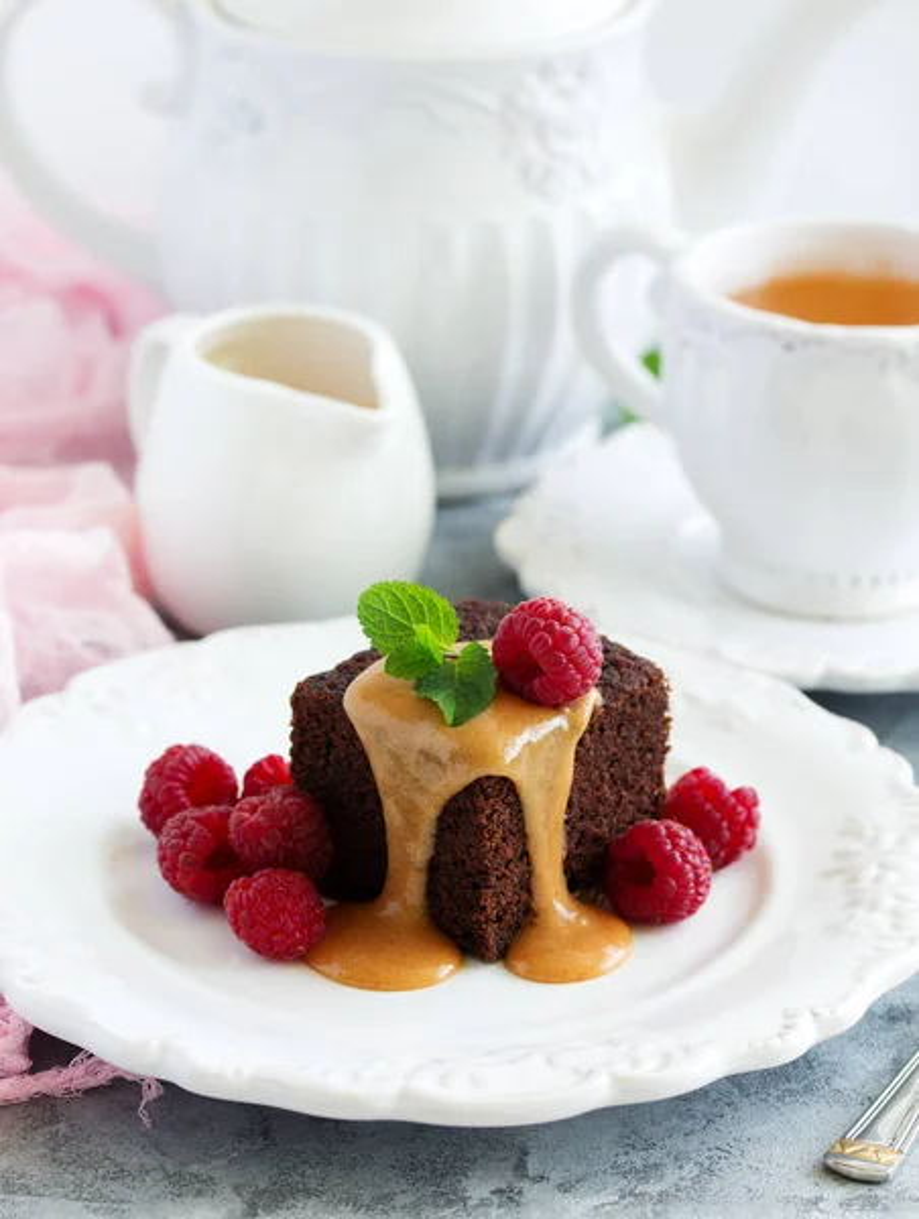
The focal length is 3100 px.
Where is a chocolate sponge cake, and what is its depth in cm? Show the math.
Pixel: (491, 803)
Endpoints: (328, 815), (661, 771)
Span in the image = √((661 − 328)² + (815 − 771)²) = 336 px
Actual span ≈ 7.2 cm
Distance from the camera = focal length × actual span ÷ span in the image = 3100 × 7.2 ÷ 336 = 66.4 cm
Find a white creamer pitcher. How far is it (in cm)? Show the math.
Pixel: (277, 466)
Endpoints: (253, 311), (297, 616)
Span in the image = √((297 − 253)² + (616 − 311)²) = 308 px
Actual span ≈ 7.8 cm
Distance from the camera = focal length × actual span ÷ span in the image = 3100 × 7.8 ÷ 308 = 78.5 cm
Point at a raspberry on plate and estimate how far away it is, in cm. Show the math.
Pixel: (657, 872)
Endpoints: (606, 886), (710, 860)
Span in the image = √((710 − 606)² + (886 − 860)²) = 107 px
Actual span ≈ 2.3 cm
Distance from the camera = focal length × actual span ÷ span in the image = 3100 × 2.3 ÷ 107 = 66.6 cm
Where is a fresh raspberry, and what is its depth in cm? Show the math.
Pixel: (547, 653)
Endpoints: (501, 622), (594, 683)
Span in the image = √((594 − 501)² + (683 − 622)²) = 111 px
Actual span ≈ 2.3 cm
Distance from the camera = focal length × actual span ÷ span in the image = 3100 × 2.3 ÷ 111 = 64.2 cm
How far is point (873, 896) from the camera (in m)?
0.650
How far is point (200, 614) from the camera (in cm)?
79.4
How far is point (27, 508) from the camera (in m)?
0.823
